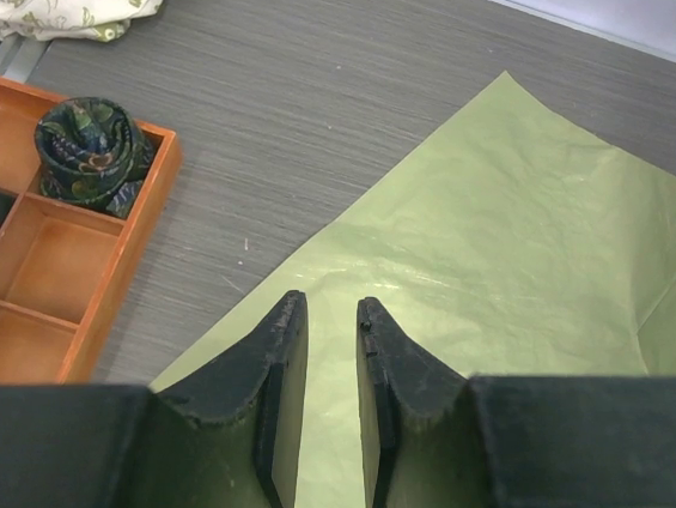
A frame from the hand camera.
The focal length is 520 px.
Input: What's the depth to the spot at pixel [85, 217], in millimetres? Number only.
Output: 407
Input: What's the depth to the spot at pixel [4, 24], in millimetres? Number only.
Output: 488
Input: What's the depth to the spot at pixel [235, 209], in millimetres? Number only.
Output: 463
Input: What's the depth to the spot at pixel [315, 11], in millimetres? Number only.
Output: 544
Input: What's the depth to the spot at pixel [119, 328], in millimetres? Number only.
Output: 417
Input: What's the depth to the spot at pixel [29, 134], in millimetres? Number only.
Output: 452
